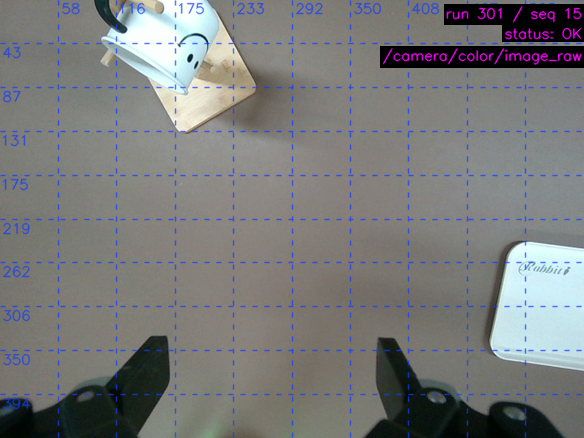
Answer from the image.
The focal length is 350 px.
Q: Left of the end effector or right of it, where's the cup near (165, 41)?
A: left
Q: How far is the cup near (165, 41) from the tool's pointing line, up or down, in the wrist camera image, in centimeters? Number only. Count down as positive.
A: -22
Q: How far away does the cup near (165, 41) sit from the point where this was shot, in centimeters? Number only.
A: 34
